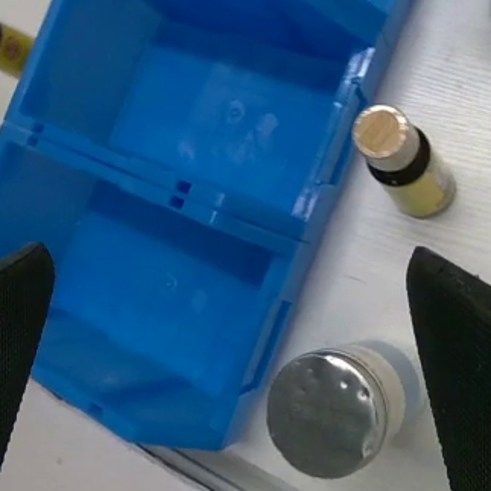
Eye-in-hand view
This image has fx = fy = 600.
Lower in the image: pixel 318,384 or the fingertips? pixel 318,384
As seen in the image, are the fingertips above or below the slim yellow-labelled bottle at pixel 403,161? below
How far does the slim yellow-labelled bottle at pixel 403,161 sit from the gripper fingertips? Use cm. 17.7
